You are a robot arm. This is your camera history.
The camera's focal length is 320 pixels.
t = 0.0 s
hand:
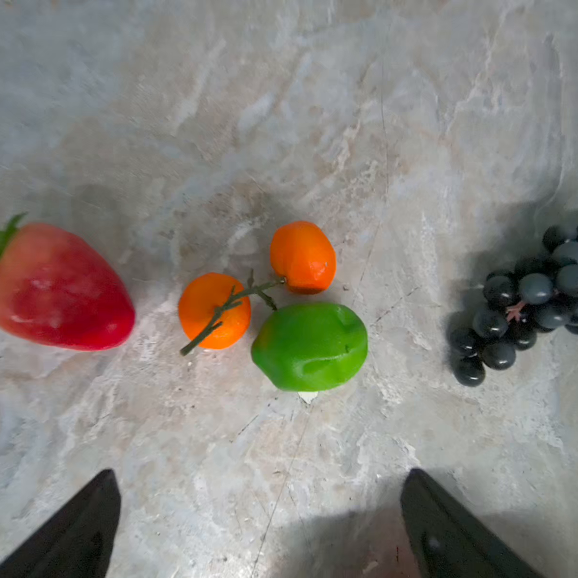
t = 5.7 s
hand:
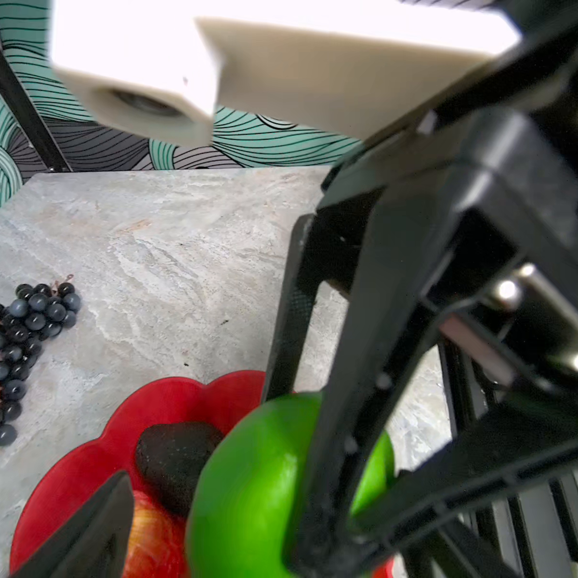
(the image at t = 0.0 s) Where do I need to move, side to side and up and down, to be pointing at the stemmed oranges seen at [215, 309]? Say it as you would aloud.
twenty-three millimetres to the left and one millimetre up
